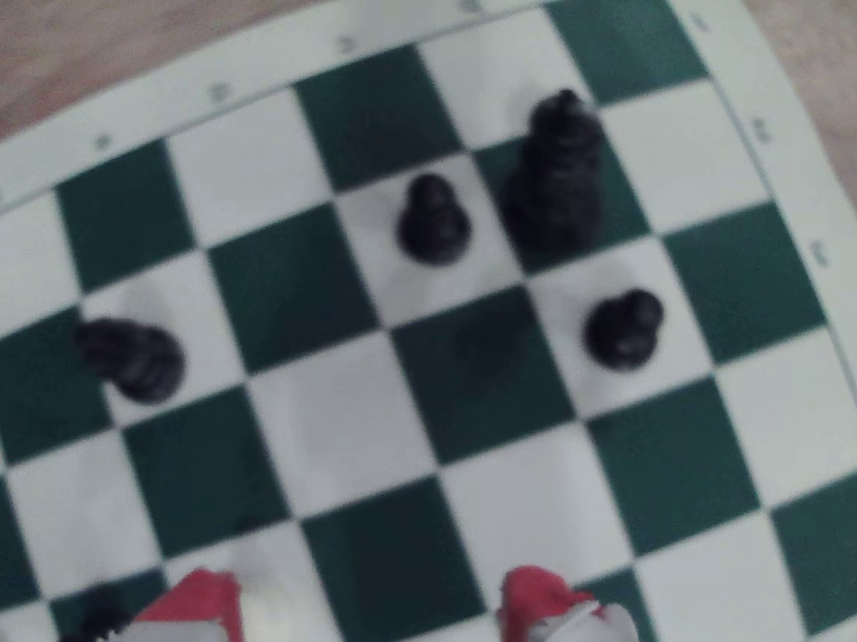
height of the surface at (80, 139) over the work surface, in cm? 0.0 cm
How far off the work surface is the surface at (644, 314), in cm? 2.8 cm
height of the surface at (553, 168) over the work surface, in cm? 4.1 cm
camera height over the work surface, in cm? 22.6 cm
